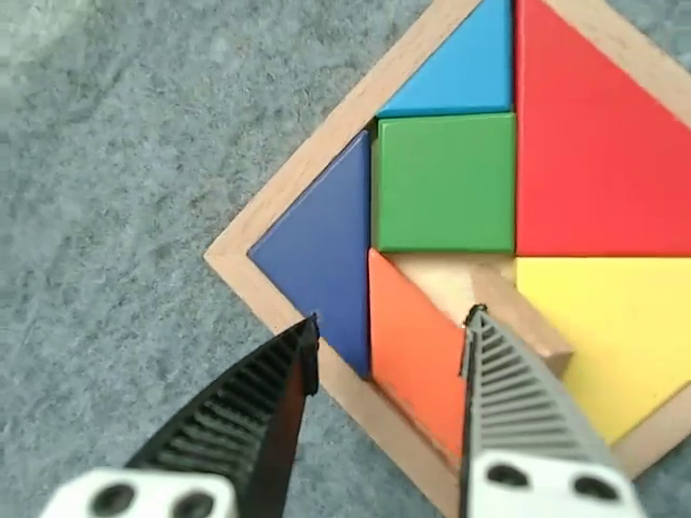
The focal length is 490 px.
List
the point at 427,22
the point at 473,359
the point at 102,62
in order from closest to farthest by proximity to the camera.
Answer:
the point at 473,359 → the point at 427,22 → the point at 102,62

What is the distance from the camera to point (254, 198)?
0.140 metres

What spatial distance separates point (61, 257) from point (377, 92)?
0.117m

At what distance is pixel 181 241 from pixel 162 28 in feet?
0.221

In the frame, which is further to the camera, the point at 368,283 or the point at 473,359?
the point at 368,283

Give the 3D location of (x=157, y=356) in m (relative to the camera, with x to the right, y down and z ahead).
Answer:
(-0.060, 0.031, 0.157)

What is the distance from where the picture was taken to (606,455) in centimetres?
7.6

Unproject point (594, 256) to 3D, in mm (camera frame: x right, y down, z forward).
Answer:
(62, -1, 122)

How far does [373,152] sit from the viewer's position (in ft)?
0.444

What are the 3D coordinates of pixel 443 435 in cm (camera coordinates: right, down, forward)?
(2.6, 4.7, 13.1)

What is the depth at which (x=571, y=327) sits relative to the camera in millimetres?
123

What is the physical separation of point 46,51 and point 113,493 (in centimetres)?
15.3

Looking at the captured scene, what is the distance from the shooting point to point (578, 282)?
0.123 meters

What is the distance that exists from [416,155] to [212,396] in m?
0.078

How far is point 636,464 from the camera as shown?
0.122m

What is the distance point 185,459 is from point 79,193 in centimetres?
11.5

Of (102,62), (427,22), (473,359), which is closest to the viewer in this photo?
(473,359)

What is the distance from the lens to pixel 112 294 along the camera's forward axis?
16.0 centimetres

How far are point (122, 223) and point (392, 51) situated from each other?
100mm

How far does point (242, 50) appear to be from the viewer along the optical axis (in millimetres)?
150

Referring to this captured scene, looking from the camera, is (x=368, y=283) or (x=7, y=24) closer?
(x=368, y=283)

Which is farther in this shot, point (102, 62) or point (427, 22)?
point (102, 62)

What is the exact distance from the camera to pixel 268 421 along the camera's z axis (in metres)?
0.092
